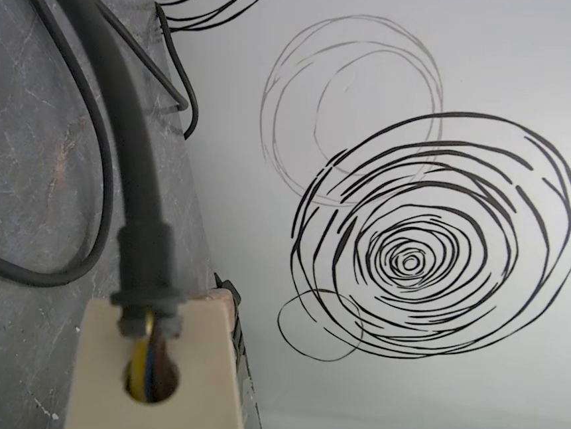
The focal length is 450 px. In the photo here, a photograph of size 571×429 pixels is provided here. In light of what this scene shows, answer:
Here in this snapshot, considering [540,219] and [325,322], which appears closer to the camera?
[540,219]

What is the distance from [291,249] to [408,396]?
11.29 inches

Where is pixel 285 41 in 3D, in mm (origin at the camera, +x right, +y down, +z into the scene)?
(-6, -177, 517)

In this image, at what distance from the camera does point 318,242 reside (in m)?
0.619

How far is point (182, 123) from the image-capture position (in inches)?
19.89

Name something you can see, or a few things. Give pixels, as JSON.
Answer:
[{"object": "thick black cord", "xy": [8, 123]}]

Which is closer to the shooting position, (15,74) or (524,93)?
(15,74)

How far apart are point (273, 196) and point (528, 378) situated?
16.21 inches

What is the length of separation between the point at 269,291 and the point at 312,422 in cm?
25.0

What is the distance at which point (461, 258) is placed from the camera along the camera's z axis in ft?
2.046

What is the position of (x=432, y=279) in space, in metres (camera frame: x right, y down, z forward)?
(0.174, 0.079, 0.637)

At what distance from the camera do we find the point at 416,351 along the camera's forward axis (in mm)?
689

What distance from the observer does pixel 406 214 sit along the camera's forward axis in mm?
600

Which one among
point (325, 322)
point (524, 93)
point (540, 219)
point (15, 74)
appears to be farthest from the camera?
point (325, 322)

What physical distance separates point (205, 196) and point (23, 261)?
1.287 feet

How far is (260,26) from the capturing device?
511 millimetres

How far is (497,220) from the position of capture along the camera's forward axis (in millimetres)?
600

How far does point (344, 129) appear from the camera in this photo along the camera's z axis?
1.826 feet
